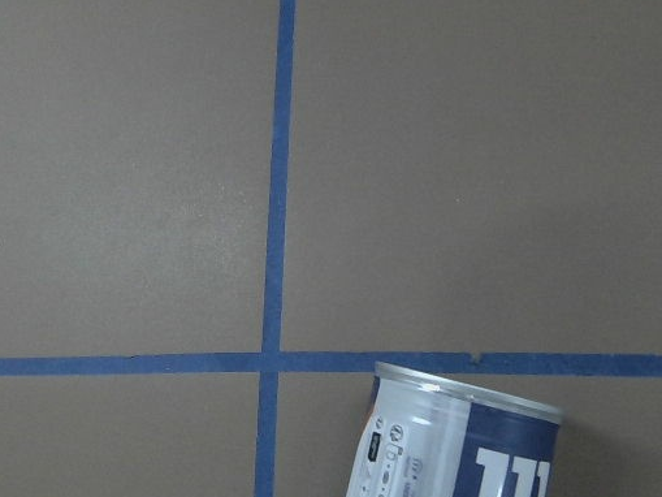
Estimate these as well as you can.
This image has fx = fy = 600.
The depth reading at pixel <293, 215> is 32.4cm.
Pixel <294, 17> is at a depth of 35.6cm.
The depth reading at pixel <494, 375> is 27.3cm.
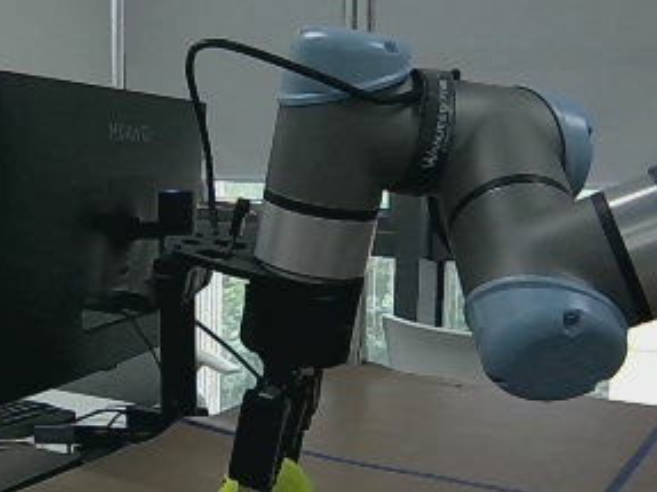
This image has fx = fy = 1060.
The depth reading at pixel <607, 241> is 55.3cm.
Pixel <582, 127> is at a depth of 65.0cm.
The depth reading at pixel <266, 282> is 64.8cm.
